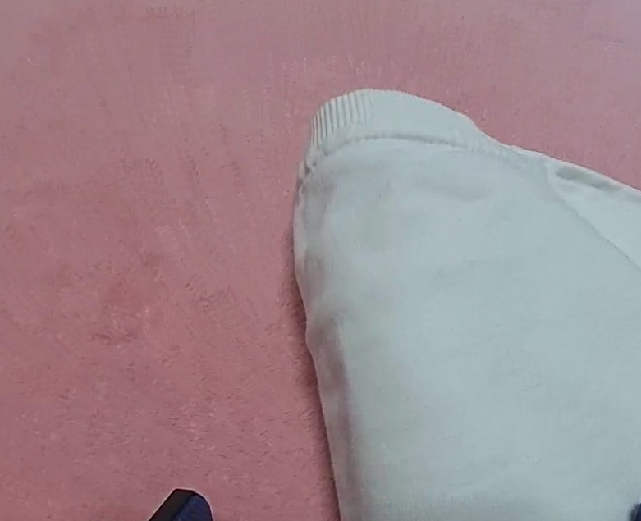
- Depth to point (x=555, y=520), please. Use a full sentence.
- Along the camera's viewing axis, point (x=555, y=520) is 8.7 cm out.
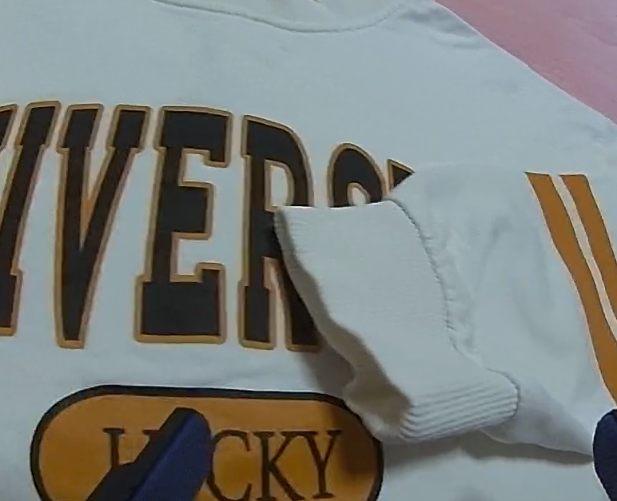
- Depth to point (x=156, y=20), please. Use a full sentence.
- Along the camera's viewing axis, point (x=156, y=20) is 17.8 cm out.
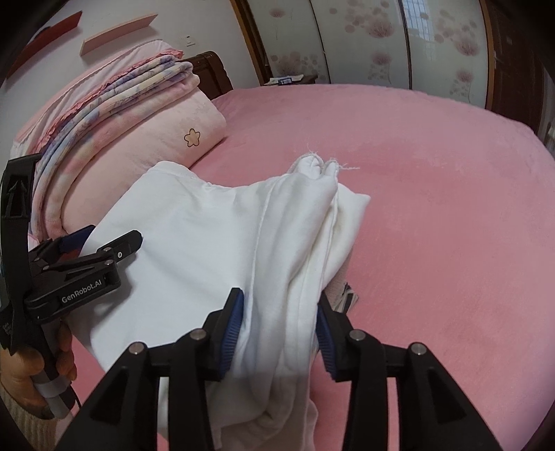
- Depth to point (x=271, y=399), please. Use a full sentence.
- Along the camera's viewing axis, point (x=271, y=399) is 8.2 cm out.
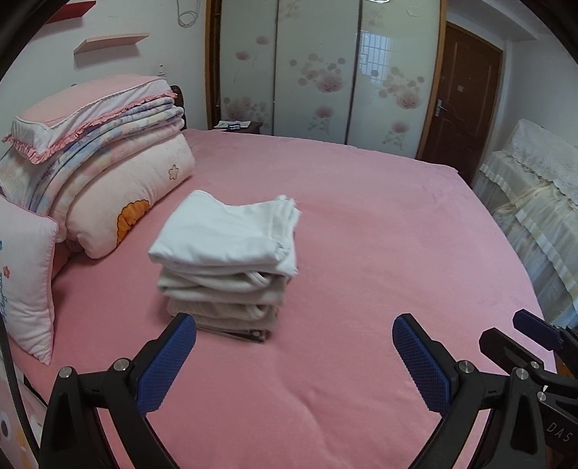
- Depth to point (x=116, y=334), please. Use a full sentence.
- Along the camera's viewing axis, point (x=116, y=334) is 41.9 cm out.
